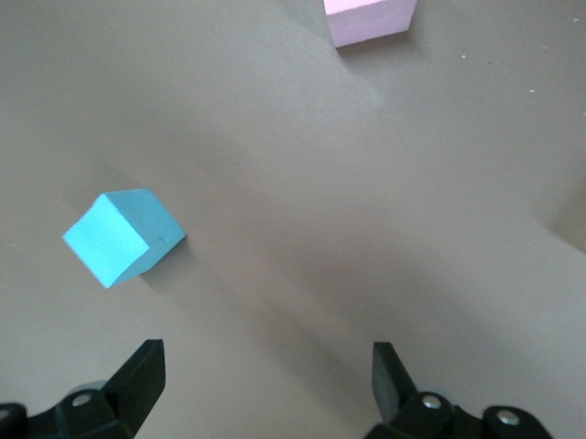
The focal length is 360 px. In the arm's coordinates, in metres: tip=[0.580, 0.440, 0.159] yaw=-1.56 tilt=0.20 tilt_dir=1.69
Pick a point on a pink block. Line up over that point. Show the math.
Pink block: at (366, 17)
Spot straight below the gripper: (318, 261)
Error right in the image ≈ 0.041 m
Error up in the image ≈ 0.191 m
Image right, in the arm's axes = (cos(yaw), sin(yaw)) = (cos(-1.56), sin(-1.56)) = (0.011, -1.000)
Image up, in the arm's axes = (-sin(yaw), cos(yaw)) = (1.000, 0.011)
Move = error right × image right + error up × image up = 0.041 × (0.011, -1.000) + 0.191 × (1.000, 0.011) = (0.191, -0.039) m
New position = tip + move = (0.580, 0.440) + (0.191, -0.039) = (0.771, 0.401) m
Length of the move = √(0.191² + (-0.039)²) = 0.195 m
Already lined up (within 0.02 m)? 0.195 ≥ 0.02, so no
